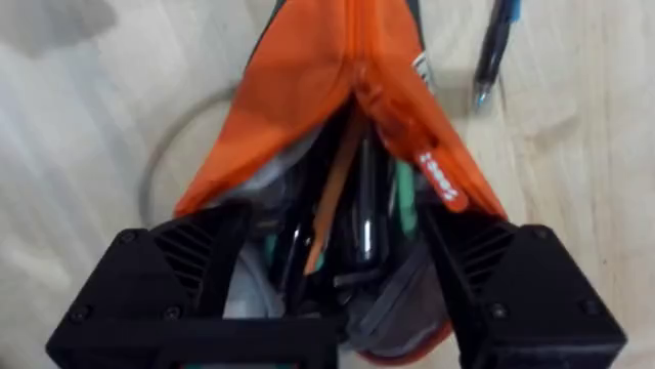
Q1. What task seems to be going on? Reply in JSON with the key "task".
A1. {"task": "handling an open pouch and the items inside it"}

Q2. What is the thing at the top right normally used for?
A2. It looks like a pen, which is used for writing.

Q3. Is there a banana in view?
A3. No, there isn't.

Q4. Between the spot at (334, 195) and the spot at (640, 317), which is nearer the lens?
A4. The spot at (640, 317) and the spot at (334, 195) differ in depth, and the closer of them is the spot at (334, 195).

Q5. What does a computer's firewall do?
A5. It monitors network traffic and blocks connections that break its security rules.

